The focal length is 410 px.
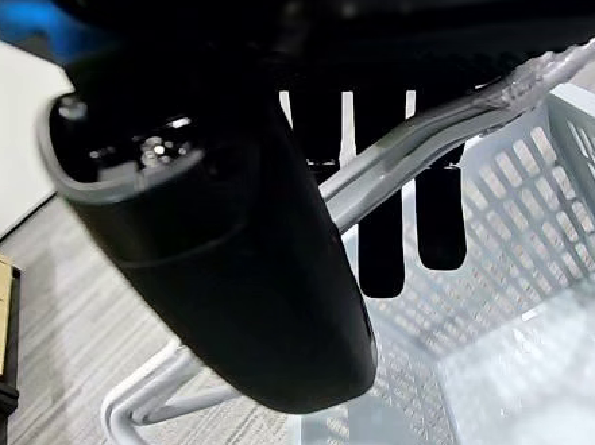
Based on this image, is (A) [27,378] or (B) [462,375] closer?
(B) [462,375]

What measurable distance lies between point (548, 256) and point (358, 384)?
32.2cm

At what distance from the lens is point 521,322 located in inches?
14.15

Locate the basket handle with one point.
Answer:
(458, 127)

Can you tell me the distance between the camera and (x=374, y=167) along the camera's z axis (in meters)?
0.096

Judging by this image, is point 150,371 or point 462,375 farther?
point 462,375

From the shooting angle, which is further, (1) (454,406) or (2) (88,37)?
(1) (454,406)

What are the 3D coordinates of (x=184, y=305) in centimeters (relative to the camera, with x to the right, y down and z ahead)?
(-1.7, 1.3, 6.5)

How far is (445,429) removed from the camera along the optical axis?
34.3cm

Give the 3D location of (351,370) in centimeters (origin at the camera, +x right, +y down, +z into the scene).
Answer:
(1.2, 3.1, 8.6)

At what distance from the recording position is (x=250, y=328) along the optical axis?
0.229 feet

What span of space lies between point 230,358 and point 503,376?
35.0cm

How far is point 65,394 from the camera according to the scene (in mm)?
1502

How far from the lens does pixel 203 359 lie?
0.254 ft

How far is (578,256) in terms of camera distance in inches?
12.98

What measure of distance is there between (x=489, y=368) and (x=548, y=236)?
13.2cm

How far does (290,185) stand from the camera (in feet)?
0.203
